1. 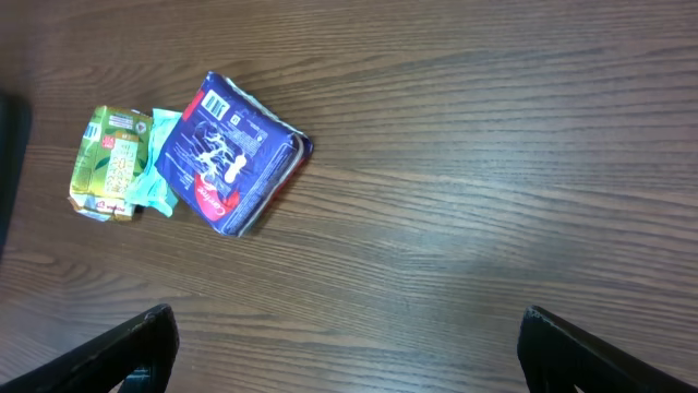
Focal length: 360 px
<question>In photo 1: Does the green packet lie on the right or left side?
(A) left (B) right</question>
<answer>(A)</answer>
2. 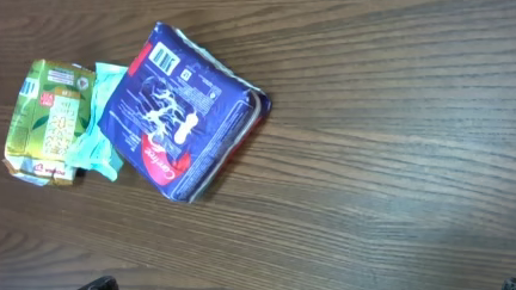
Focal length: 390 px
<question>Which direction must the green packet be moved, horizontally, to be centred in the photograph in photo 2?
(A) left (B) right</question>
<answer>(B)</answer>
